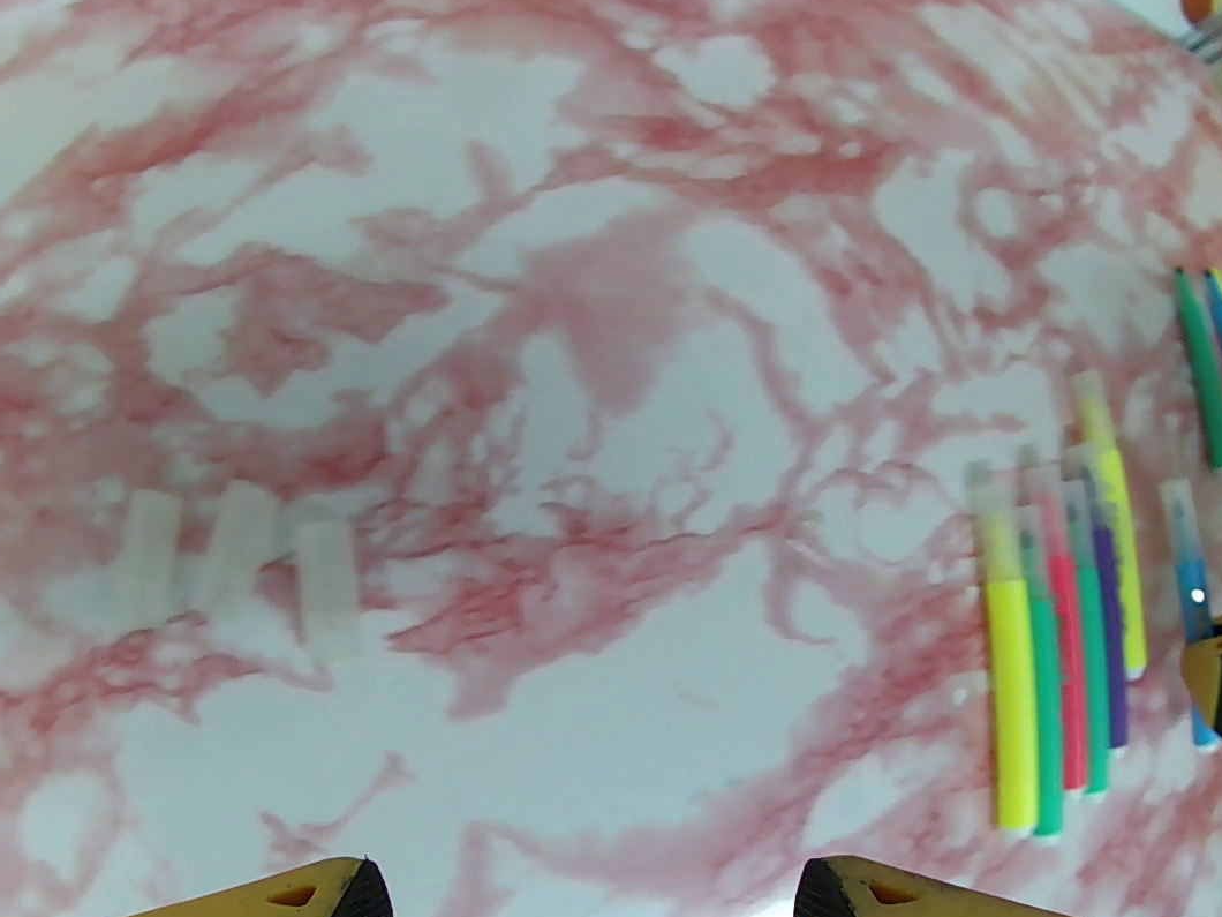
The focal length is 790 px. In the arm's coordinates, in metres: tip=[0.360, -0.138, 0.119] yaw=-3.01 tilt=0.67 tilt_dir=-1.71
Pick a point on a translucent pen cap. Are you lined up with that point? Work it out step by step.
Translucent pen cap: pixel (995, 516)
Spot straight below the gripper: (459, 754)
Offset right in the picture ≈ 0.188 m
Offset up in the picture ≈ 0.071 m
Picture right, in the arm's axes = (cos(yaw), sin(yaw)) = (cos(-3.01), sin(-3.01)) = (-0.991, -0.131)
Picture up, in the arm's axes = (-sin(yaw), cos(yaw)) = (0.131, -0.991)
Move = offset right × picture right + offset up × picture up = 0.188 × (-0.991, -0.131) + 0.071 × (0.131, -0.991) = (-0.177, -0.095) m
New position = tip + move = (0.360, -0.138) + (-0.177, -0.095) = (0.183, -0.233) m
Length of the move = √((-0.177)² + (-0.095)²) = 0.201 m
Lined up (within 0.02 m)? 0.201 ≥ 0.02, so no
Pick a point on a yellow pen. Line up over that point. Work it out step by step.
Yellow pen: pixel (1098, 426)
Spot straight below the gripper: (459, 754)
Offset right in the picture ≈ 0.256 m
Offset up in the picture ≈ 0.111 m
Picture right, in the arm's axes = (cos(yaw), sin(yaw)) = (cos(-3.01), sin(-3.01)) = (-0.991, -0.131)
Picture up, in the arm's axes = (-sin(yaw), cos(yaw)) = (0.131, -0.991)
Move = offset right × picture right + offset up × picture up = 0.256 × (-0.991, -0.131) + 0.111 × (0.131, -0.991) = (-0.239, -0.144) m
New position = tip + move = (0.360, -0.138) + (-0.239, -0.144) = (0.121, -0.282) m
Length of the move = √((-0.239)² + (-0.144)²) = 0.279 m
Lined up before the move (within 0.02 m)? 0.279 ≥ 0.02, so no
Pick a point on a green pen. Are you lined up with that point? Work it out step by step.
Green pen: pixel (1194, 323)
Spot straight below the gripper: (459, 754)
Offset right in the picture ≈ 0.381 m
Offset up in the picture ≈ 0.185 m
Picture right, in the arm's axes = (cos(yaw), sin(yaw)) = (cos(-3.01), sin(-3.01)) = (-0.991, -0.131)
Picture up, in the arm's axes = (-sin(yaw), cos(yaw)) = (0.131, -0.991)
Move = offset right × picture right + offset up × picture up = 0.381 × (-0.991, -0.131) + 0.185 × (0.131, -0.991) = (-0.353, -0.233) m
New position = tip + move = (0.360, -0.138) + (-0.353, -0.233) = (0.007, -0.371) m
Length of the move = √((-0.353)² + (-0.233)²) = 0.423 m
Lined up (within 0.02 m)? 0.423 ≥ 0.02, so no
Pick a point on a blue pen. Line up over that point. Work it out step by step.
Blue pen: pixel (1179, 511)
Spot straight below the gripper: (459, 754)
Offset right in the picture ≈ 0.335 m
Offset up in the picture ≈ 0.079 m
Picture right, in the arm's axes = (cos(yaw), sin(yaw)) = (cos(-3.01), sin(-3.01)) = (-0.991, -0.131)
Picture up, in the arm's axes = (-sin(yaw), cos(yaw)) = (0.131, -0.991)
Move = offset right × picture right + offset up × picture up = 0.335 × (-0.991, -0.131) + 0.079 × (0.131, -0.991) = (-0.322, -0.122) m
New position = tip + move = (0.360, -0.138) + (-0.322, -0.122) = (0.038, -0.260) m
Length of the move = √((-0.322)² + (-0.122)²) = 0.344 m
Lined up before the move (within 0.02 m)? 0.344 ≥ 0.02, so no
